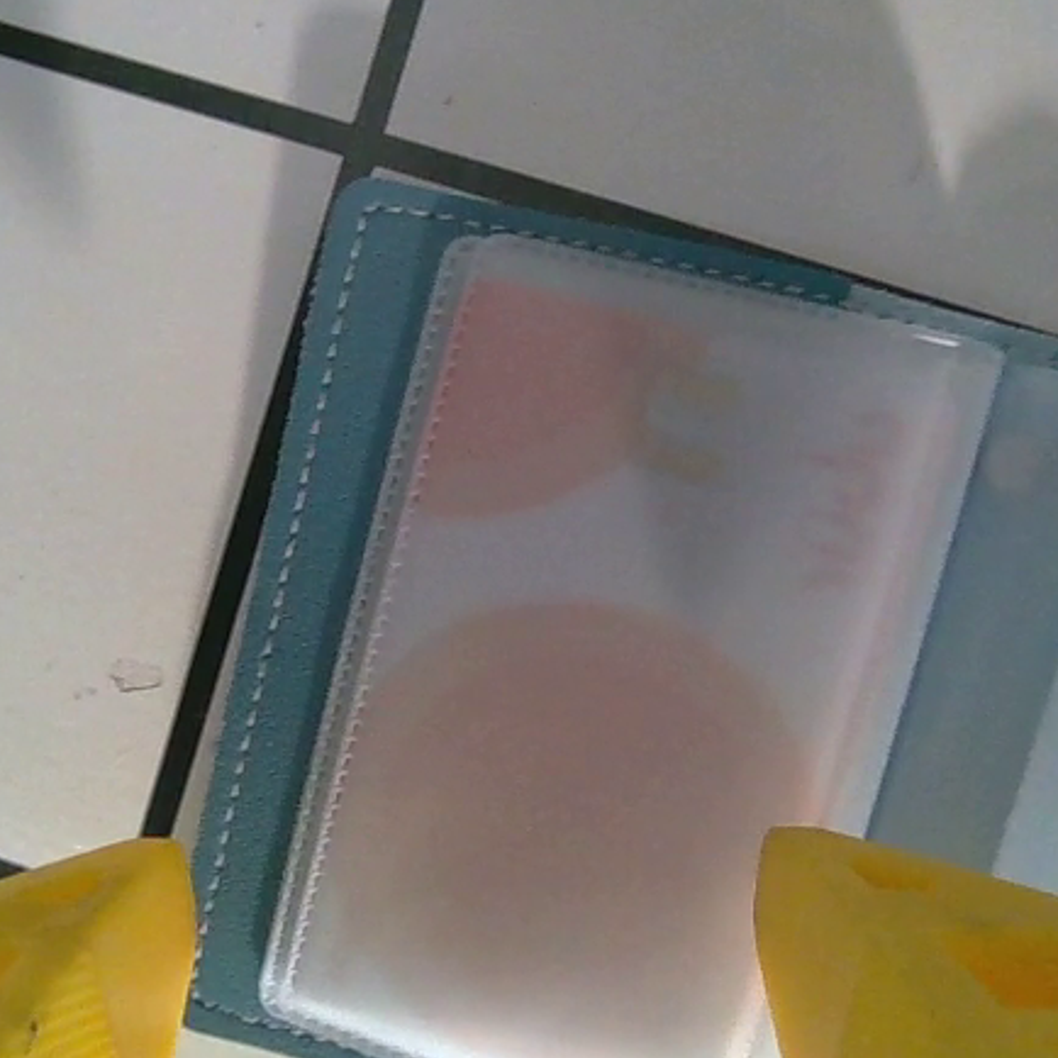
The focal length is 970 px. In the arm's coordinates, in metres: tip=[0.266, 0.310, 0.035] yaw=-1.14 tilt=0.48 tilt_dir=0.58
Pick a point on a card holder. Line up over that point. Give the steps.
Card holder: pixel (617, 669)
Where the gripper would land: (478, 839)
Error right in the picture ≈ 0.016 m
Error up in the picture ≈ 0.019 m
Picture right, in the arm's axes = (cos(yaw), sin(yaw)) = (cos(-1.14), sin(-1.14)) = (0.418, -0.909)
Picture up, in the arm's axes = (-sin(yaw), cos(yaw)) = (0.909, 0.418)
Move = error right · picture right + error up · picture up = 0.016 · (0.418, -0.909) + 0.019 · (0.909, 0.418) = (0.024, -0.007) m
Target = tip + move = (0.266, 0.310) + (0.024, -0.007) = (0.290, 0.303) m
Length of the move = √(0.024² + (-0.007)²) = 0.025 m
Lined up to begin with (within 0.02 m)? 0.025 ≥ 0.02, so no
